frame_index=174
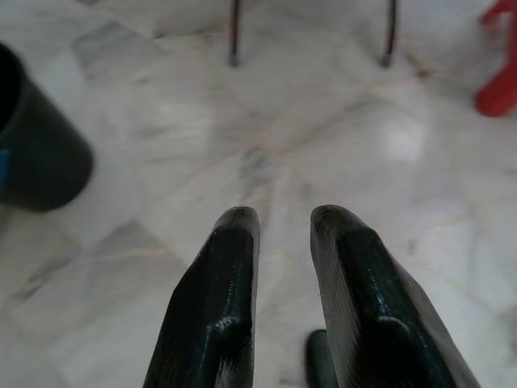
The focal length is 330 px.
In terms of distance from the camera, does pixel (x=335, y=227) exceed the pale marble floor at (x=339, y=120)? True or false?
false
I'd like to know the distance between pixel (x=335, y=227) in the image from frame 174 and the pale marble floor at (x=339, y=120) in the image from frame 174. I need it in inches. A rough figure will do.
Roughly 31 in in a straight line.
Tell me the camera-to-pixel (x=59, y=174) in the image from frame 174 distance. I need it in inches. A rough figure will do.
Depth: 30 in.
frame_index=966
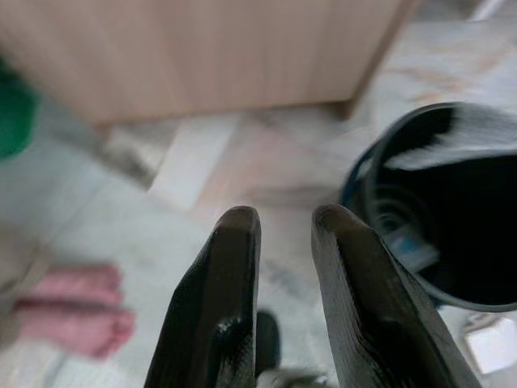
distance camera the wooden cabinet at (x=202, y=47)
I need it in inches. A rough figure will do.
Its depth is about 19 in.
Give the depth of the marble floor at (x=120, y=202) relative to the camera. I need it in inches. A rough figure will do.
About 28 in.
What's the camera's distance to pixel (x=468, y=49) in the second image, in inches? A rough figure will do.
I'd estimate 33 in.
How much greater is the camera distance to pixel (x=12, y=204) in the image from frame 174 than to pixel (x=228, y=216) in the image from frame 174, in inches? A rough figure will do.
26 in farther.
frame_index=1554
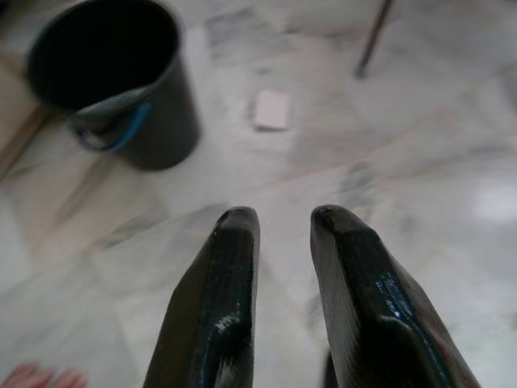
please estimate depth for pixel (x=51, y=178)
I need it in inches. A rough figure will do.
About 33 in.
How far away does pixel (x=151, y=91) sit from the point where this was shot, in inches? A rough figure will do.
Close to 21 in.
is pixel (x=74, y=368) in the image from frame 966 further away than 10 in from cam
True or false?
true
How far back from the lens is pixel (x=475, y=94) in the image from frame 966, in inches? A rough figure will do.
Maybe 32 in.
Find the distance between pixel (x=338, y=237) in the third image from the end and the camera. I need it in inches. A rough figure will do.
Close to 3 in.
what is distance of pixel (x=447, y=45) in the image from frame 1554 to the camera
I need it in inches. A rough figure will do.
35 in, roughly.
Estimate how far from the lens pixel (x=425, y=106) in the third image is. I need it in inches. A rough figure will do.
The camera is 32 in from pixel (x=425, y=106) in the third image.
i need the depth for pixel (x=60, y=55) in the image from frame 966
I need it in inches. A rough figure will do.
19 in from the camera.
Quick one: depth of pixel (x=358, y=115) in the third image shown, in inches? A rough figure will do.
The camera is 32 in from pixel (x=358, y=115) in the third image shown.
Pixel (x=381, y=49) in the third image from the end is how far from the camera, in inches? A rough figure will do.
About 35 in from the camera.
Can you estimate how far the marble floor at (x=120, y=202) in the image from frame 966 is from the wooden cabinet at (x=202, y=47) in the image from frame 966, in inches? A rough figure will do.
Roughly 15 in in a straight line.
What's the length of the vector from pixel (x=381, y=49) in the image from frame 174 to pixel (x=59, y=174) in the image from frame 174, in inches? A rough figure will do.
35 in
